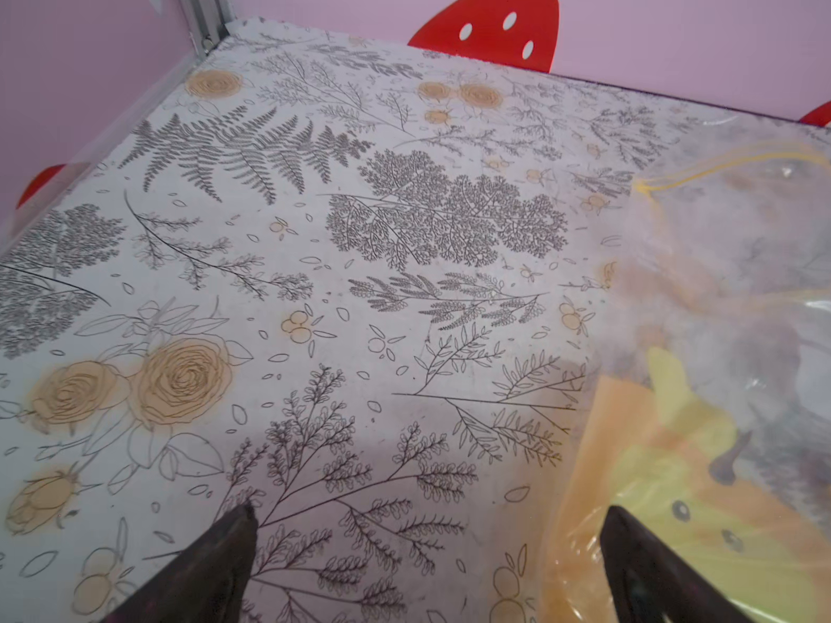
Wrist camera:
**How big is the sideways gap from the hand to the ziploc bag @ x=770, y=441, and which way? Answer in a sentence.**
The lateral shift required before the jaws line up with the ziploc bag @ x=770, y=441 is 0.154 m to the right.

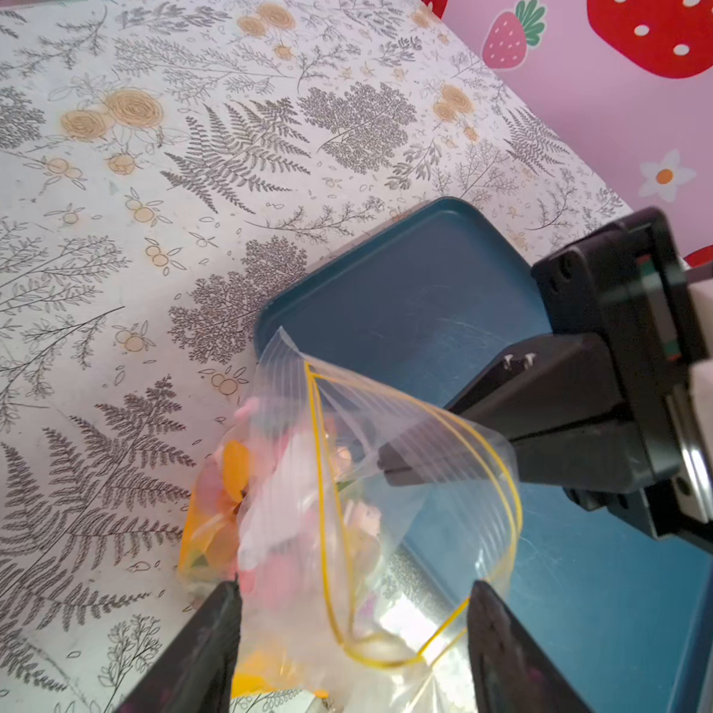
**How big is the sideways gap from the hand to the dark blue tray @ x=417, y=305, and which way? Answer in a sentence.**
The lateral shift required before the jaws line up with the dark blue tray @ x=417, y=305 is 0.047 m to the right.

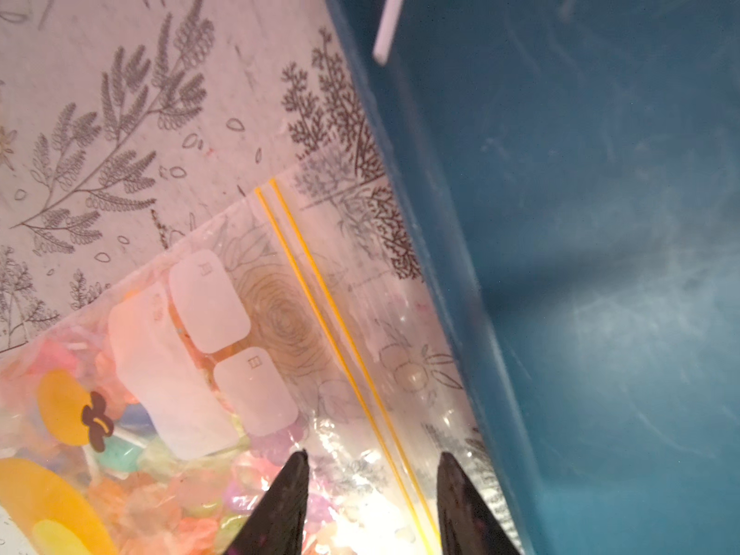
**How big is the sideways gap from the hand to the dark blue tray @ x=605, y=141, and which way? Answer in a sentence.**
The lateral shift required before the jaws line up with the dark blue tray @ x=605, y=141 is 0.048 m to the right.

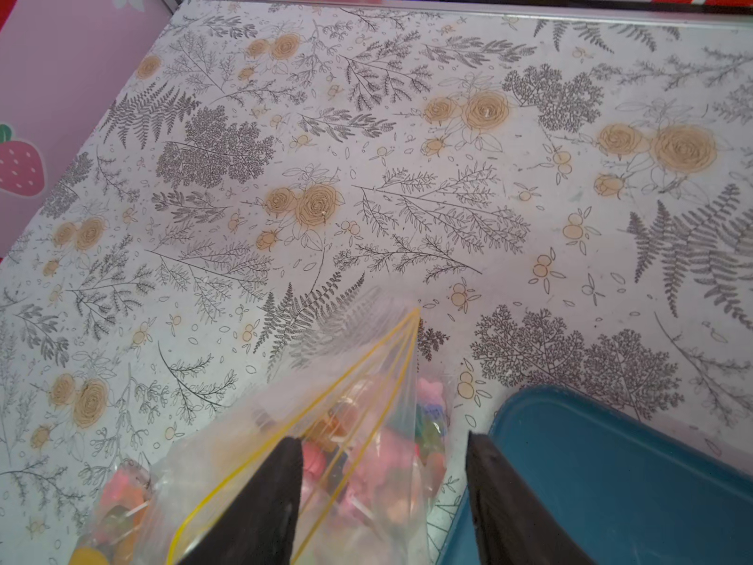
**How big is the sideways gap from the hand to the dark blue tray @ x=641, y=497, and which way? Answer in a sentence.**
The lateral shift required before the jaws line up with the dark blue tray @ x=641, y=497 is 0.140 m to the right.

